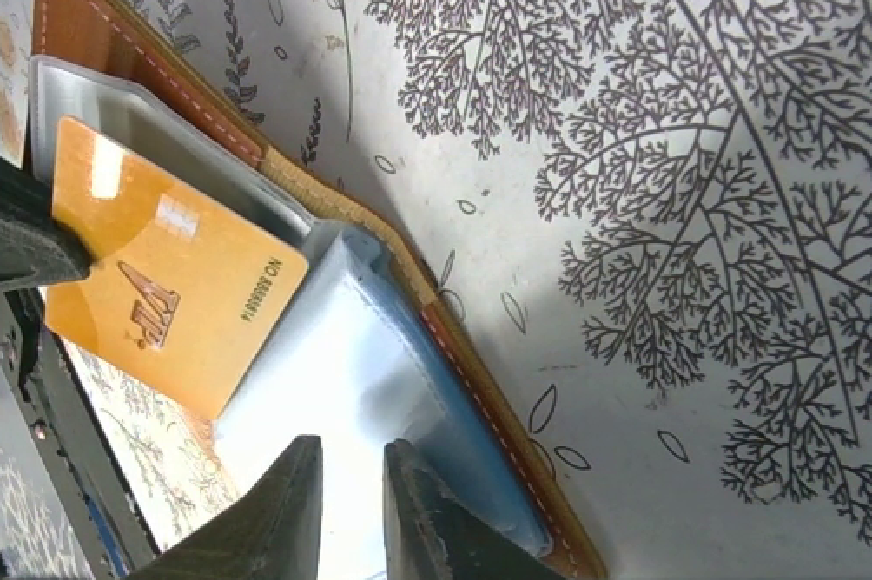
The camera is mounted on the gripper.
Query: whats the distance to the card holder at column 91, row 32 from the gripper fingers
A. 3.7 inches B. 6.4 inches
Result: A
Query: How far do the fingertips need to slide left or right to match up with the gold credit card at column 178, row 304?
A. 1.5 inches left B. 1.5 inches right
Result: A
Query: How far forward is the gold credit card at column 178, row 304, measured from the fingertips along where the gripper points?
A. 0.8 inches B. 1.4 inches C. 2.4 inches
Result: B
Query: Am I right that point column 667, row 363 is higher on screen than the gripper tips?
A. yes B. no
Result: A
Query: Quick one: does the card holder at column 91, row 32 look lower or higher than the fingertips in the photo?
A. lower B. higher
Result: B
